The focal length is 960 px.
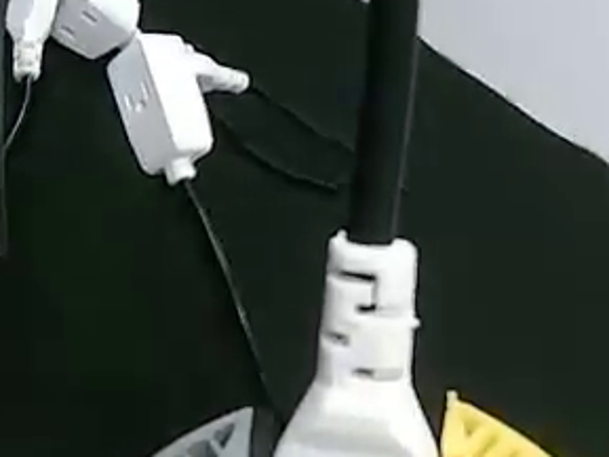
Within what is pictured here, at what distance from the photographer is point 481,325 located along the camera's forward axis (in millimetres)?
499

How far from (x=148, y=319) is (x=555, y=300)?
30.4cm

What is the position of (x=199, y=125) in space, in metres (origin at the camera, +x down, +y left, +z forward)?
(-0.040, 0.041, 0.378)

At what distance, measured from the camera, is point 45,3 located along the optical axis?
1.156ft

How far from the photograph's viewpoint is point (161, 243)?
36.8 cm

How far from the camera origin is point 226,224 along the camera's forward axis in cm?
39.8

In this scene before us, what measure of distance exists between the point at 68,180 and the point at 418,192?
219mm

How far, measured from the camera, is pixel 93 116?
0.374 meters

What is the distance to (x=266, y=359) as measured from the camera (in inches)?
14.86

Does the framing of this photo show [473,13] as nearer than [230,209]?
No

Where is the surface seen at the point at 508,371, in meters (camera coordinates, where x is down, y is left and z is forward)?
(0.075, -0.108, 0.497)

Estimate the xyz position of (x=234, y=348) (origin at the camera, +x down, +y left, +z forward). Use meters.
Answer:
(0.046, 0.027, 0.369)

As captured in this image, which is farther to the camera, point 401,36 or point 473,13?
point 473,13

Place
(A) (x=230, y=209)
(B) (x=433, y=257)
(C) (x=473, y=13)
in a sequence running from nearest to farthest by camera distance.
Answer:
1. (A) (x=230, y=209)
2. (B) (x=433, y=257)
3. (C) (x=473, y=13)

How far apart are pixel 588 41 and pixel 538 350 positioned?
1.720 ft

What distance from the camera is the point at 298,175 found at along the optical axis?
0.443 m

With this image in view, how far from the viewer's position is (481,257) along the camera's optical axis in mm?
530

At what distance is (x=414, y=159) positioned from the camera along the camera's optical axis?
1.730 feet

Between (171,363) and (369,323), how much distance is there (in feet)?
0.806

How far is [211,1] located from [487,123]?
223 millimetres

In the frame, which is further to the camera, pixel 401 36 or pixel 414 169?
pixel 414 169

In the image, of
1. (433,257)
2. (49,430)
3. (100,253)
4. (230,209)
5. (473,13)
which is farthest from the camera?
(473,13)

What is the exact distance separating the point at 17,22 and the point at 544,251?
14.03 inches
